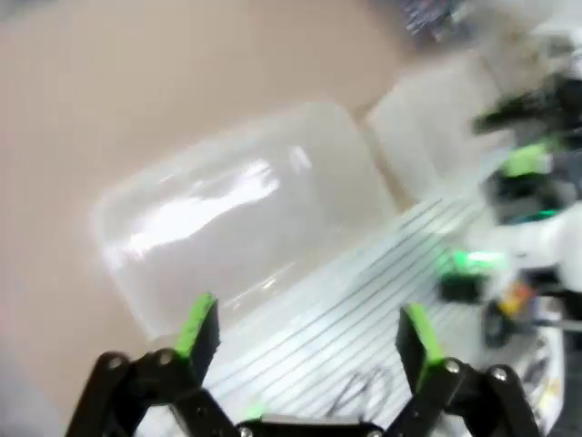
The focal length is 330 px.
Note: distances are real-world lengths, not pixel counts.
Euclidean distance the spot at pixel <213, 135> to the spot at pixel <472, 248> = 70.5 centimetres
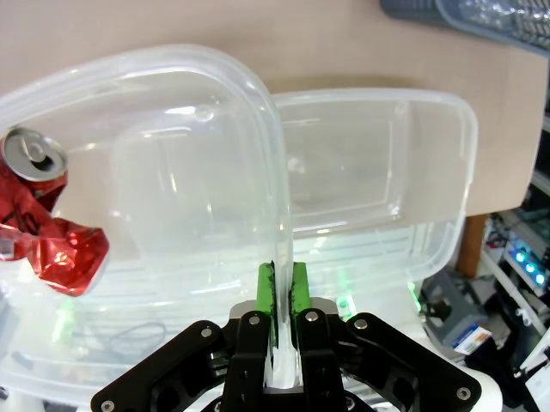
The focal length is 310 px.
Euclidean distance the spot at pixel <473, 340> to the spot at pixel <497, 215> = 71.0 centimetres
